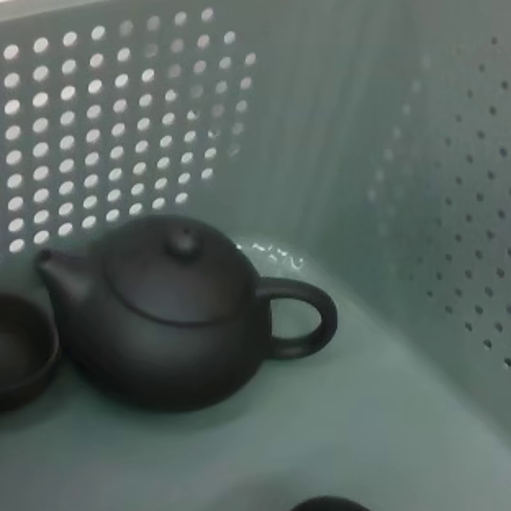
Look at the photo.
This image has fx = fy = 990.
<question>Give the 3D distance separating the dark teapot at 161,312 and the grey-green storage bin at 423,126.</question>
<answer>The grey-green storage bin at 423,126 lies at a distance from the dark teapot at 161,312 of about 4.7 in.</answer>
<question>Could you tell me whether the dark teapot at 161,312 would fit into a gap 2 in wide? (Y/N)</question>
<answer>N</answer>
